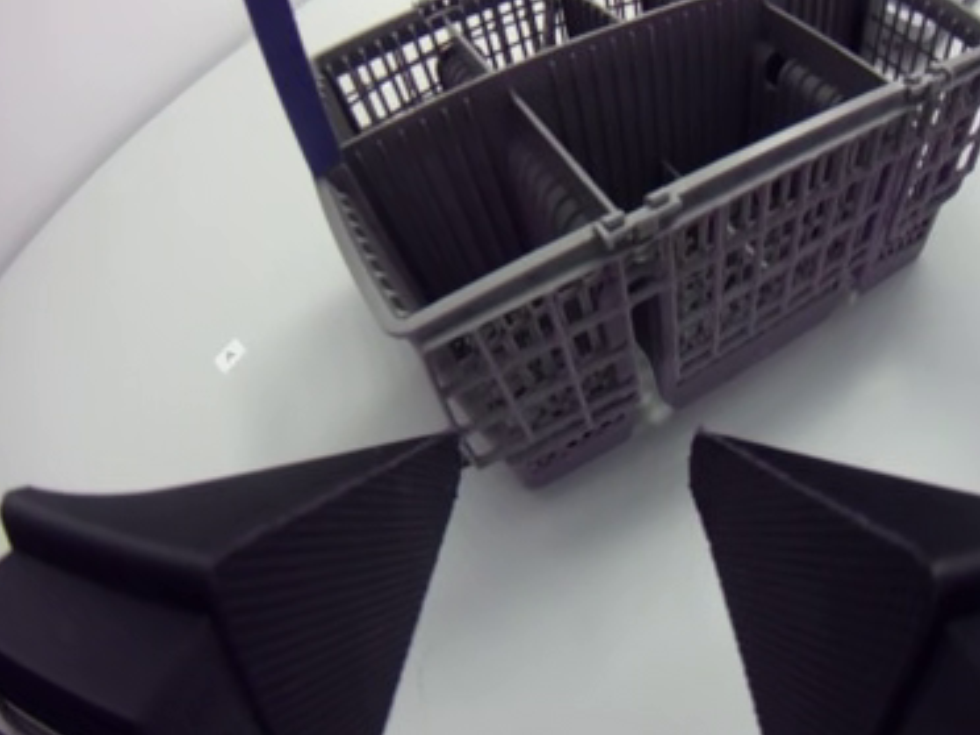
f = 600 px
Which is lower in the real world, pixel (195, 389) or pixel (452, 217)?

pixel (195, 389)

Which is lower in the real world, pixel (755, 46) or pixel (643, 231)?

pixel (755, 46)

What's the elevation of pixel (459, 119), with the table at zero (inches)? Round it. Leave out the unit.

4

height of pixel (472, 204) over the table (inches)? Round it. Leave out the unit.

3

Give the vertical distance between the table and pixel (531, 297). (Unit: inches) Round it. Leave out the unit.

4

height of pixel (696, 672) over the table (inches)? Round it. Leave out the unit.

0

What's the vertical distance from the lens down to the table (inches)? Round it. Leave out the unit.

8

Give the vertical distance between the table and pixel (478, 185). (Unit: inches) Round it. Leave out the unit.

3

